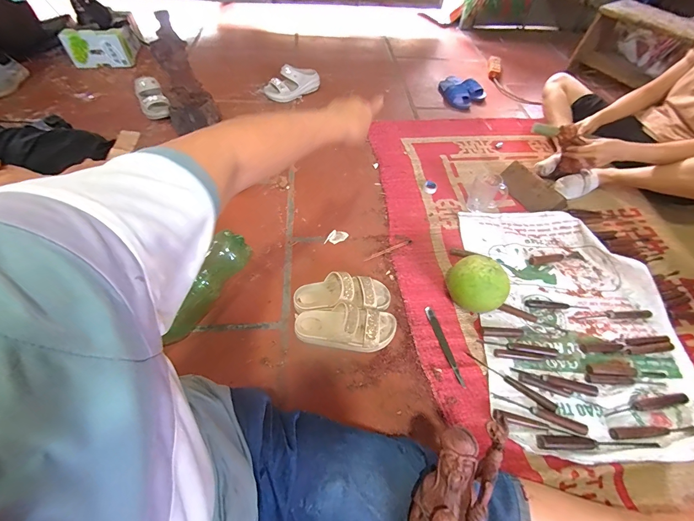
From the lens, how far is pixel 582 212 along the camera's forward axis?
1018 millimetres

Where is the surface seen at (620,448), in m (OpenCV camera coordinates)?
(0.526, 0.361, 0.617)

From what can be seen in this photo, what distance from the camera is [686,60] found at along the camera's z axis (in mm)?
1029

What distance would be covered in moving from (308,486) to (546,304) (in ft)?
2.314

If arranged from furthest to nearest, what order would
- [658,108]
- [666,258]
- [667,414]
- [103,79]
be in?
1. [103,79]
2. [658,108]
3. [666,258]
4. [667,414]

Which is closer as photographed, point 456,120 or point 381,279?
point 381,279

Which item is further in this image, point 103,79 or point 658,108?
point 103,79

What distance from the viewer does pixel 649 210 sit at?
1.029 meters

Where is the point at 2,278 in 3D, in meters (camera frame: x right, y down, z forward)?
(-0.135, 0.007, 0.126)

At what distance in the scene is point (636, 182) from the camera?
0.990 metres

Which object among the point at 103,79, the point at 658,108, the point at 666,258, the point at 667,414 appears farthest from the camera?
the point at 103,79

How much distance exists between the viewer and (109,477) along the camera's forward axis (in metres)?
0.164

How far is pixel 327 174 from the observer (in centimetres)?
107.8

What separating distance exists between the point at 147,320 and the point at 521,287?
0.868m

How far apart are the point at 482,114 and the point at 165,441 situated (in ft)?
5.060

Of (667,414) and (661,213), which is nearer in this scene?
(667,414)

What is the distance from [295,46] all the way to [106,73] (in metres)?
0.859

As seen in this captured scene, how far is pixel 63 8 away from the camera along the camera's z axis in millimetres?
1653

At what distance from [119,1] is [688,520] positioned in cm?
255.8

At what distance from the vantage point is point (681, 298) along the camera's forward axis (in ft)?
2.771

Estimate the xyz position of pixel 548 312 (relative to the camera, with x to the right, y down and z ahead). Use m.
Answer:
(0.504, 0.129, 0.803)

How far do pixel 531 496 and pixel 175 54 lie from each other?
4.545 ft

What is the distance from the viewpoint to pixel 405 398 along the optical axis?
2.196 ft
